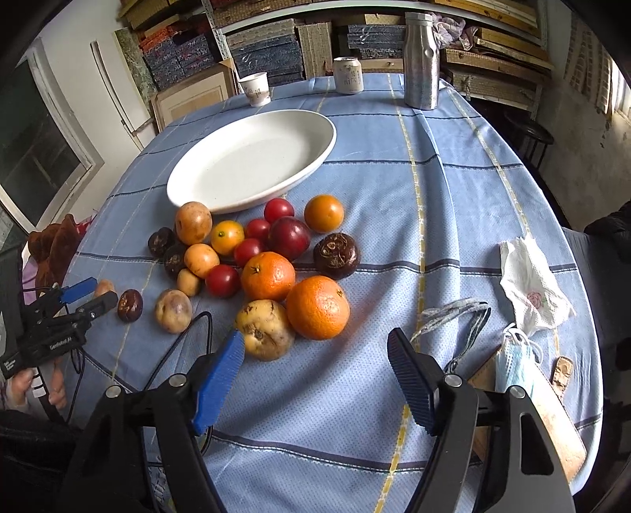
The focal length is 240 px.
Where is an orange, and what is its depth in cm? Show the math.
Pixel: (318, 310)
Opposite edges: (306, 278), (328, 338)
Span in the image = √((328 - 306)² + (338 - 278)²) = 64 px
Real span ≈ 4.4 cm
Depth = focal length × real span / span in the image = 240 × 4.4 / 64 = 16.5 cm
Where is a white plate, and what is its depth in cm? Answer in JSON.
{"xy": [248, 163], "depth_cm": 32.8}
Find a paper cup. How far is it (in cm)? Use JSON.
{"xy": [255, 84], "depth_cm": 44.0}
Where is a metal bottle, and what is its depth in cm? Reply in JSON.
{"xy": [417, 75], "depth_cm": 31.7}
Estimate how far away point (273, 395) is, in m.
0.17
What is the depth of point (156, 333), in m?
0.21
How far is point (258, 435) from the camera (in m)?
0.14
